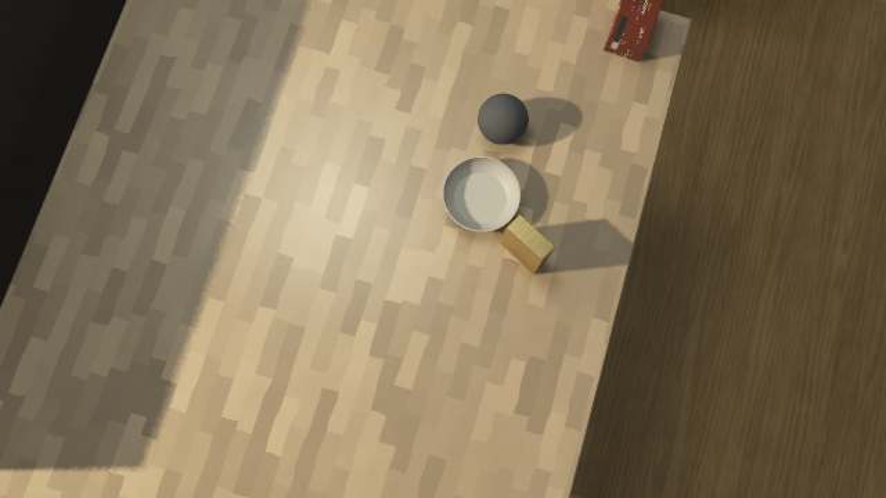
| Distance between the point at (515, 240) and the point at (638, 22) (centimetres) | 29.3 |
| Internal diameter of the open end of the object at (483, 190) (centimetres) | 8.4 |
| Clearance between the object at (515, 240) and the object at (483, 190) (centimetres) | 0.7 |
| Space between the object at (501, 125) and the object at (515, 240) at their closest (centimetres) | 9.2 |
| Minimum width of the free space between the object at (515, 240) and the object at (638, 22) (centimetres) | 24.4 |
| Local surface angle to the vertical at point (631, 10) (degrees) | 90 |
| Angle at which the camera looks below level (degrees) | 77 |
